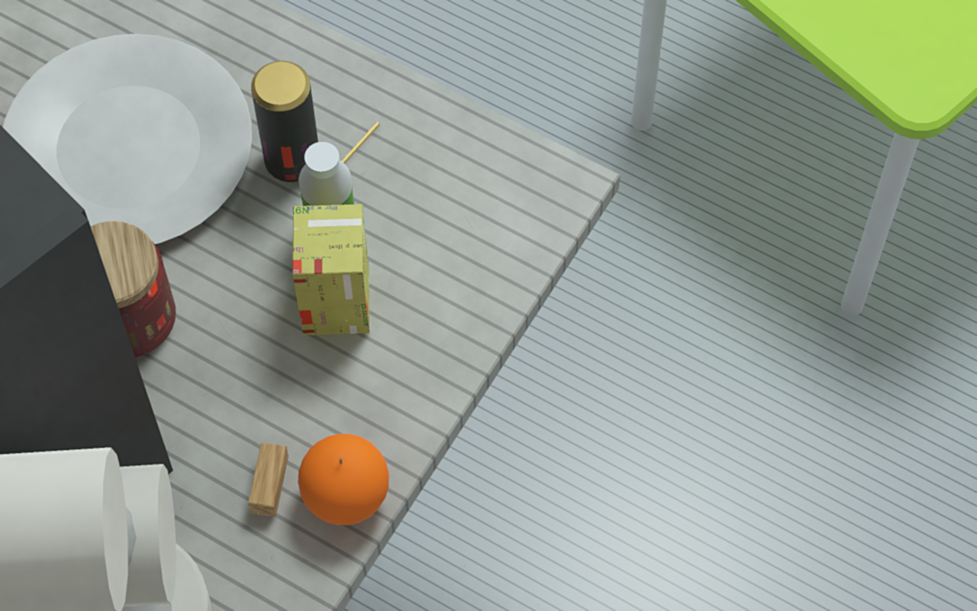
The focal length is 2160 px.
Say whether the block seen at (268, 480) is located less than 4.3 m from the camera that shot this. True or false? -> true
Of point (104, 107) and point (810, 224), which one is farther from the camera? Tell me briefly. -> Probably point (810, 224).
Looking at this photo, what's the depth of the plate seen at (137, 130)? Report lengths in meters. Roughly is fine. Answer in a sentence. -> It's about 2.1 m away.
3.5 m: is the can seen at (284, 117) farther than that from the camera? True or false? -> false
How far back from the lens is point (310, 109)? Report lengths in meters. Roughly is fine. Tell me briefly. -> Approximately 1.9 m.
